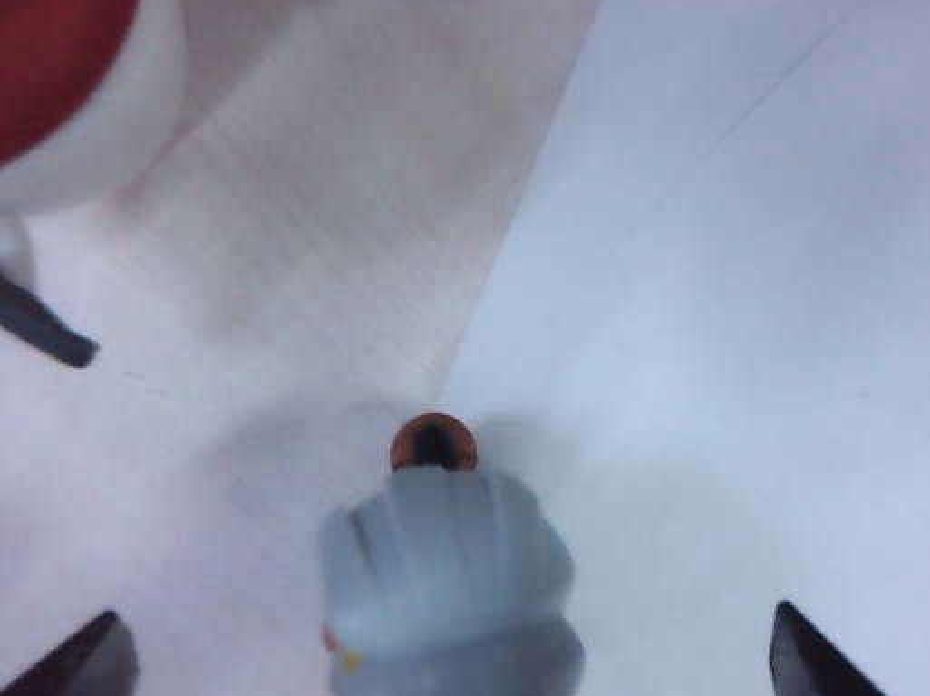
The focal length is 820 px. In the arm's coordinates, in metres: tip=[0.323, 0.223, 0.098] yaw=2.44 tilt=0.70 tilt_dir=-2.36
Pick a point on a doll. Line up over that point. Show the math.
Doll: at (450, 608)
Where the gripper would land: (456, 607)
Offset right in the image: about 0.000 m
Offset up in the image: about 0.000 m
Image right, in the arm's axes = (cos(yaw), sin(yaw)) = (cos(2.44), sin(2.44)) = (-0.764, 0.645)
Image up, in the arm's axes = (-sin(yaw), cos(yaw)) = (-0.645, -0.764)
Move = offset right * image right + offset up * image up = 0.000 * (-0.764, 0.645) + 0.000 * (-0.645, -0.764) = (0.000, 0.000) m
Target = tip + move = (0.323, 0.223) + (0.000, 0.000) = (0.323, 0.223) m
Length of the move = sqrt(0.000^2 + 0.000^2) = 0.000 m
Already lined up (within 0.02 m)? 0.000 < 0.02, so yes
